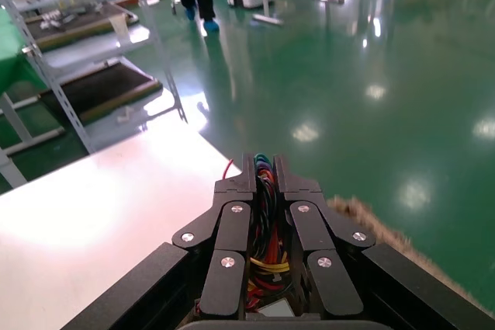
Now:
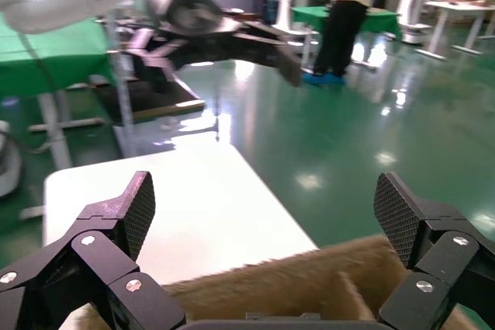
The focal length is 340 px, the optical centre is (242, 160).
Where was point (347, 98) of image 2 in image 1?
[320, 38]
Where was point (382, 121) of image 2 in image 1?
[362, 53]
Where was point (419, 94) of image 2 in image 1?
[394, 15]
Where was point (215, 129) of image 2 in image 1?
[178, 107]
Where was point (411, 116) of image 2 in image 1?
[393, 41]
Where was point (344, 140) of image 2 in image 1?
[324, 84]
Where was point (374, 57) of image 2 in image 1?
out of view
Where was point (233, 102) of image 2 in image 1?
[200, 75]
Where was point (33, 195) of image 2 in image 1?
hidden
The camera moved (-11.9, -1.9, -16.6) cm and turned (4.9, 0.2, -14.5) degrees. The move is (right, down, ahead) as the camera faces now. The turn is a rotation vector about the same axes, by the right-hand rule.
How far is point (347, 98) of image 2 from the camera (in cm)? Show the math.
In image 1: (320, 38)
Lens distortion: small
With the camera's turn undone = (320, 38) rotated by (-4.9, -0.2, 14.5) degrees = (341, 92)
Shift in x = 341 - 347 = -6 px, too small to triangulate
Depth by eye ≈ 332.8 cm
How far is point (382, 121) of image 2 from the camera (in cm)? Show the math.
In image 1: (362, 53)
Lens distortion: small
With the camera's turn undone = (362, 53) rotated by (-4.9, -0.2, 14.5) degrees = (377, 116)
Shift in x = 377 - 382 = -5 px, too small to triangulate
Depth by eye ≈ 292.9 cm
